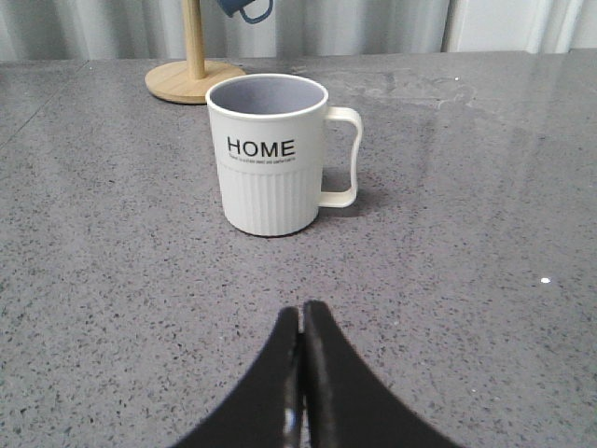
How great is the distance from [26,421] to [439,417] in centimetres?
20.0

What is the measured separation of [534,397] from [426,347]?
2.22 inches

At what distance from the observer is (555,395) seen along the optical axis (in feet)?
0.780

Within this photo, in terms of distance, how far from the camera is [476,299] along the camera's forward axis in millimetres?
292

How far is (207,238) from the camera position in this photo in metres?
0.341

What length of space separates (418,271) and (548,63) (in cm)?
55.2

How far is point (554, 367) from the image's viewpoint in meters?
0.252

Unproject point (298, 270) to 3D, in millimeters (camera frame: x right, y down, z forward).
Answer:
(2, 39, 313)

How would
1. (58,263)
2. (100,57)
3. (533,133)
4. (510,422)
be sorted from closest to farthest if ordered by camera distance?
(510,422), (58,263), (533,133), (100,57)

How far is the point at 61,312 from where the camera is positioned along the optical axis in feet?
0.919

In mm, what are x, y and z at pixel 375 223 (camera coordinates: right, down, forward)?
(62, 8, 359)

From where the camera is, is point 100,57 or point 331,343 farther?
point 100,57

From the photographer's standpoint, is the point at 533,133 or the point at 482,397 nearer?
the point at 482,397

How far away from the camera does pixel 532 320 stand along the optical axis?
0.916ft

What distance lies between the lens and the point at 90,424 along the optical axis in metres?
0.222

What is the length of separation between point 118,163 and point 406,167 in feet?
0.882

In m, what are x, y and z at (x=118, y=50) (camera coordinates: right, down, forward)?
(-0.275, -0.252, 0.719)

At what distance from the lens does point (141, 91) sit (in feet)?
1.915

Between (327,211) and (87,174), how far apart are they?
22.0 cm

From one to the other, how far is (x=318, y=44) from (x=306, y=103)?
44.6 cm

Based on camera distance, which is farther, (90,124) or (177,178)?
(90,124)

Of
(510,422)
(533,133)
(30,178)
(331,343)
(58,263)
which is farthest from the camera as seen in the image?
(533,133)

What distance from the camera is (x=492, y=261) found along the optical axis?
0.322 m
